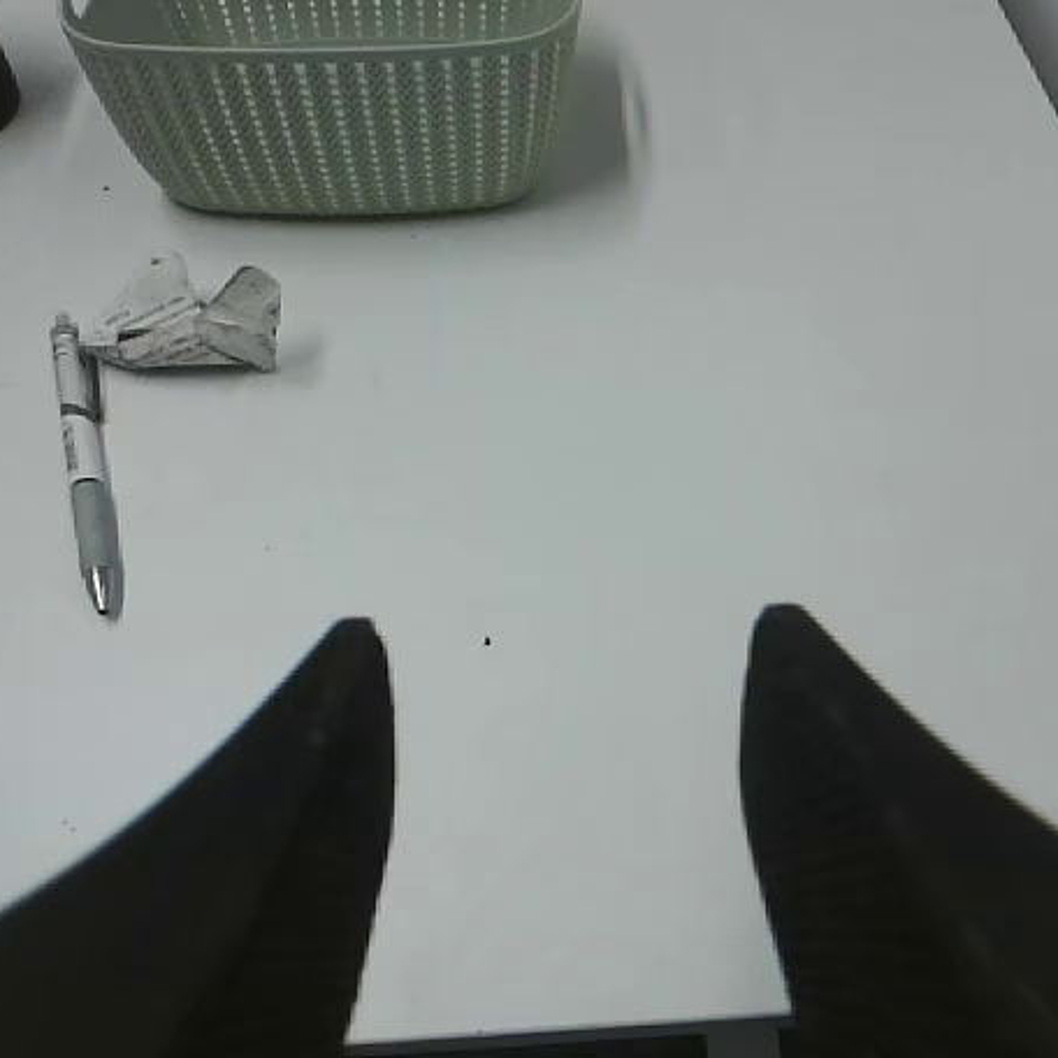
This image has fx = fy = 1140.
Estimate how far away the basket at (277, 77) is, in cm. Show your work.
Real size ≈ 18.3 cm
Edges: (91, 80), (562, 80)
Size in the image = 562 - 91 = 471 px
Distance from the camera = focal length × real size / size in the image = 1140 × 18.3 / 471 = 44.3 cm
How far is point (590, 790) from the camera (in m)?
0.34
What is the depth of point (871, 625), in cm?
37.7
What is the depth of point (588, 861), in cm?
32.9
